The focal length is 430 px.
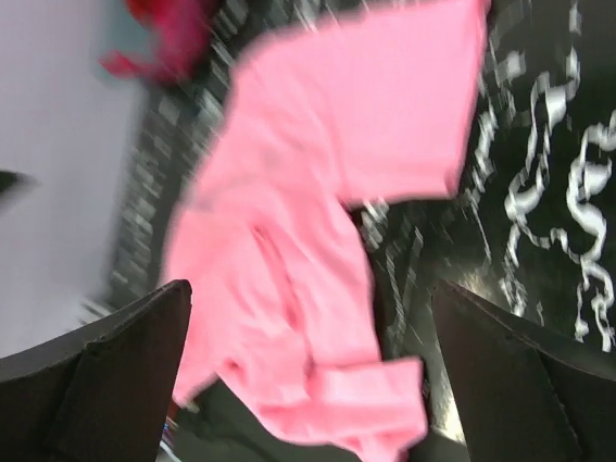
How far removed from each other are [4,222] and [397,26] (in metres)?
0.642

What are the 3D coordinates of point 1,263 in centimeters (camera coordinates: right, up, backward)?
(-48.1, -5.1, -66.8)

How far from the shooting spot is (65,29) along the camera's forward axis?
69.9 cm

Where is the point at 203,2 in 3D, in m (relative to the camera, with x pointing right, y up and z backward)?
(-0.148, 0.324, -0.606)

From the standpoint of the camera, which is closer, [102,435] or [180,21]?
[102,435]

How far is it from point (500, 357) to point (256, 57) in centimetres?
51.0

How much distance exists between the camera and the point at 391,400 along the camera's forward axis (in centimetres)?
33.2

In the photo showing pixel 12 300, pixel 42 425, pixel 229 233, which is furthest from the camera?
pixel 12 300

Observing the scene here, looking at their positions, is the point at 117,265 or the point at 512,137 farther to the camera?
the point at 117,265

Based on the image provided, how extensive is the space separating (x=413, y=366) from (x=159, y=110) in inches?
22.32

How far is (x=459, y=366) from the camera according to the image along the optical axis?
0.406ft

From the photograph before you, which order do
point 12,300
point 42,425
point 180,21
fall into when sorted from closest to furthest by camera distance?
point 42,425 < point 180,21 < point 12,300

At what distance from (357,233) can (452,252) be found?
9.0cm

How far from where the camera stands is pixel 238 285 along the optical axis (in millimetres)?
440

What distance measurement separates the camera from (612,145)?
0.878 ft

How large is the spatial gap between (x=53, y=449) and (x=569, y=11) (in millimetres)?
374

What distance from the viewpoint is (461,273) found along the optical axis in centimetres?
32.1

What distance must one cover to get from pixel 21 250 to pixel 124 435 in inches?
28.36

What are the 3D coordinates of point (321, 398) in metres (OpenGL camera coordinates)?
(0.012, -0.148, -0.374)

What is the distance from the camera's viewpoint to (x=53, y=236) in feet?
2.345

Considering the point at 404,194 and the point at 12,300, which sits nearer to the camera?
the point at 404,194

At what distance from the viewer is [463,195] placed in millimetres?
330

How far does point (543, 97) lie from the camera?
30.0 cm
